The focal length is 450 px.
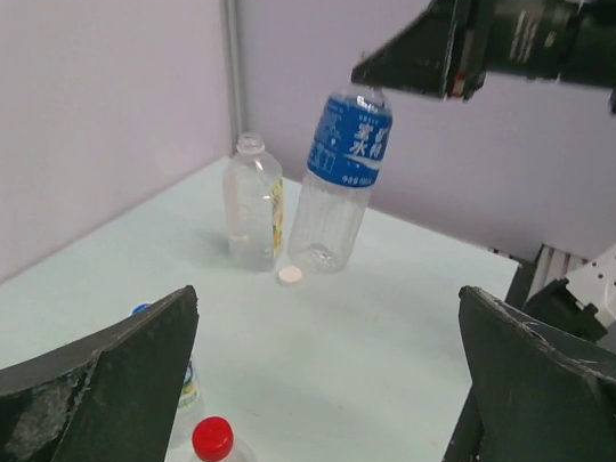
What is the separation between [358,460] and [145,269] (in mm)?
464

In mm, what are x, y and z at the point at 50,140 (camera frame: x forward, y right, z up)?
(734, -410, 144)

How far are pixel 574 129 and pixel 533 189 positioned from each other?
0.127 meters

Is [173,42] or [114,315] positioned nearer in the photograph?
[114,315]

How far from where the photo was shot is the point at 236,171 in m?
0.670

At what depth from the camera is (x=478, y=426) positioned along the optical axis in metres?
0.539

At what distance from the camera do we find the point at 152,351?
114 millimetres

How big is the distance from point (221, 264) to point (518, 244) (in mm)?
572

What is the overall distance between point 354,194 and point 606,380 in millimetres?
348

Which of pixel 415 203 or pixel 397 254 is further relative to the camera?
pixel 415 203

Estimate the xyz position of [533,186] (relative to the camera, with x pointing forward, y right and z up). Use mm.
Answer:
(789, 410, 81)

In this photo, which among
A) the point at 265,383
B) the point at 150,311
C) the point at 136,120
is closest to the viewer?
the point at 150,311

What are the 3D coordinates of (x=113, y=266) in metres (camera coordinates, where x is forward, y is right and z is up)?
(0.767, -0.328, -0.060)

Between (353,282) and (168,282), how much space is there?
304mm

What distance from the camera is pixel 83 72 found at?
29.28 inches

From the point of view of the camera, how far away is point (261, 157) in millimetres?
671

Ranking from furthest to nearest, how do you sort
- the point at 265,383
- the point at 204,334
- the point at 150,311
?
the point at 204,334
the point at 265,383
the point at 150,311

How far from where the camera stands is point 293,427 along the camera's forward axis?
0.539 m

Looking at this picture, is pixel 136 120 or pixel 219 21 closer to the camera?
pixel 136 120

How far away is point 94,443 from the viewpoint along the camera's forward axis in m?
0.086

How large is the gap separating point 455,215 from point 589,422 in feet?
2.863

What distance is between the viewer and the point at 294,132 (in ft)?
3.380

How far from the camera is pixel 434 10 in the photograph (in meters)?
0.322
